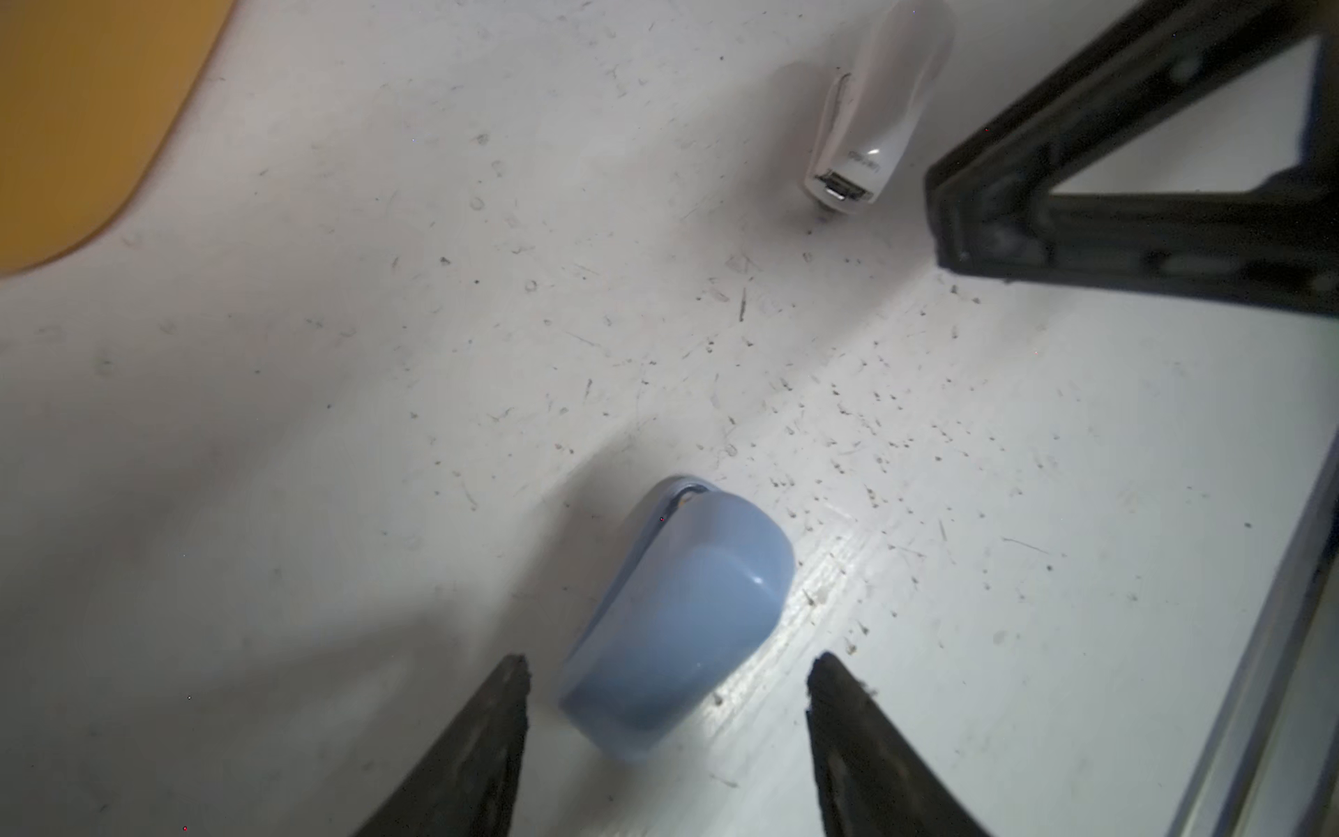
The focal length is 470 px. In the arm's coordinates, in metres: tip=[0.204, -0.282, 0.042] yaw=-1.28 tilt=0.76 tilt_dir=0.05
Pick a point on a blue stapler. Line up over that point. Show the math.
Blue stapler: at (681, 616)
Spot straight below the gripper: (662, 680)
Error right in the picture ≈ 0.000 m
Error up in the picture ≈ 0.013 m
Picture right, in the arm's axes = (cos(yaw), sin(yaw)) = (cos(-1.28), sin(-1.28)) = (0.287, -0.958)
Picture up, in the arm's axes = (-sin(yaw), cos(yaw)) = (0.958, 0.287)
Move = error right × picture right + error up × picture up = 0.000 × (0.287, -0.958) + 0.013 × (0.958, 0.287) = (0.012, 0.004) m
Target = tip + move = (0.204, -0.282) + (0.012, 0.004) = (0.216, -0.278) m
Distance to move = √(0.012² + 0.004²) = 0.013 m
Lined up before moving (within 0.02 m)? 0.013 < 0.02, so yes
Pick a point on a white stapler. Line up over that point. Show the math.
White stapler: at (872, 102)
Spot straight below the gripper: (662, 680)
Error right in the picture ≈ 0.068 m
Error up in the picture ≈ 0.149 m
Picture right, in the arm's axes = (cos(yaw), sin(yaw)) = (cos(-1.28), sin(-1.28)) = (0.287, -0.958)
Picture up, in the arm's axes = (-sin(yaw), cos(yaw)) = (0.958, 0.287)
Move = error right × picture right + error up × picture up = 0.068 × (0.287, -0.958) + 0.149 × (0.958, 0.287) = (0.162, -0.022) m
Target = tip + move = (0.204, -0.282) + (0.162, -0.022) = (0.366, -0.304) m
Distance to move = √(0.162² + (-0.022)²) = 0.163 m
Lined up before moving (within 0.02 m)? 0.163 ≥ 0.02, so no
